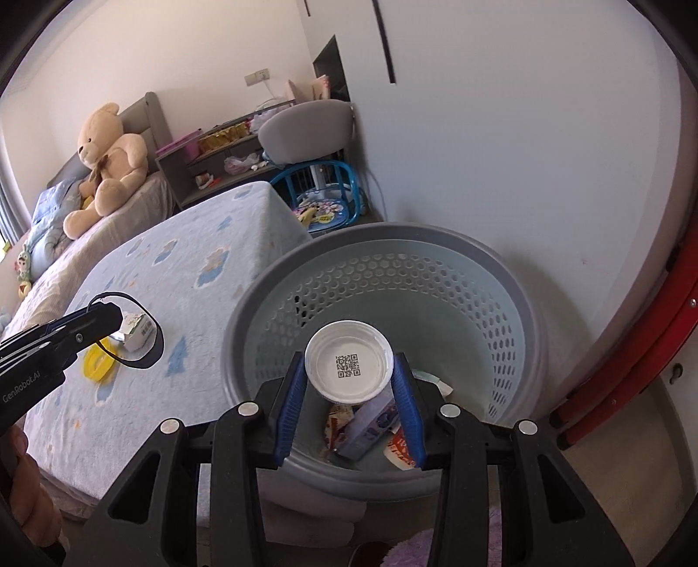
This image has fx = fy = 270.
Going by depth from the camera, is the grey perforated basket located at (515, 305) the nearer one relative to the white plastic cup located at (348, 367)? no
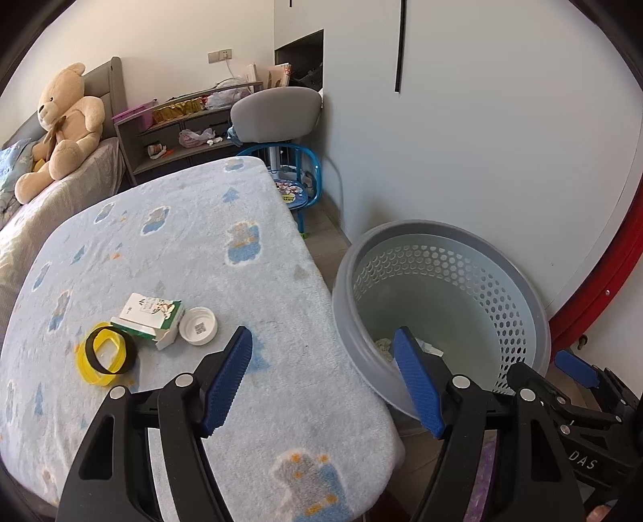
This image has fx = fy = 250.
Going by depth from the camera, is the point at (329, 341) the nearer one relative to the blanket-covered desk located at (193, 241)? yes
